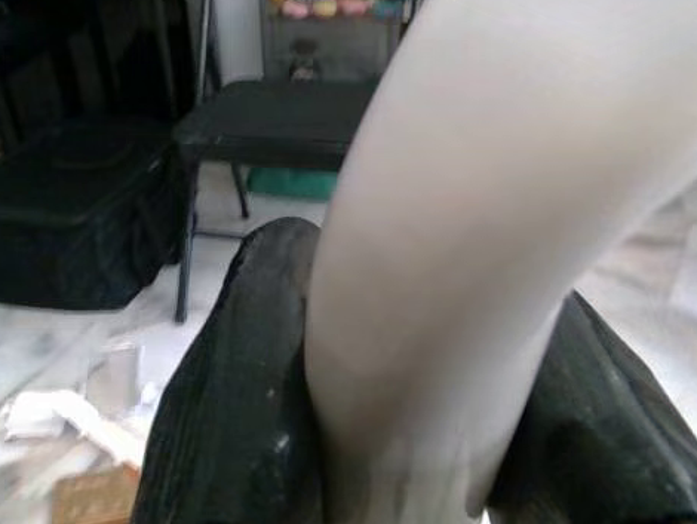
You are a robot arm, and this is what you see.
Is the dustpan handle at <493, 233> nearer than 5 inches to the camera or not?
(1) Yes
(2) No
1
depth of the point at <518, 174>
(1) 1.3 inches
(2) 2.5 inches
2
How far back is the point at <113, 422> relative to the point at <522, 192>, as seen by the camera?
(1) 34.6 inches
(2) 356.1 inches
(3) 163.7 inches
(4) 75.3 inches
1
need distance the point at <522, 192> to the dustpan handle at <493, 233>
0.2 inches.
Which would the camera see as farther away: the point at <209, 135> or the point at <576, 226>?
(1) the point at <209, 135>
(2) the point at <576, 226>
1
Find the depth of the point at <521, 66>.
(1) 4.9 inches
(2) 2.5 inches
2
What is the depth value of the point at <396, 187>?
(1) 1.6 inches
(2) 0.9 inches
(3) 2.8 inches
3
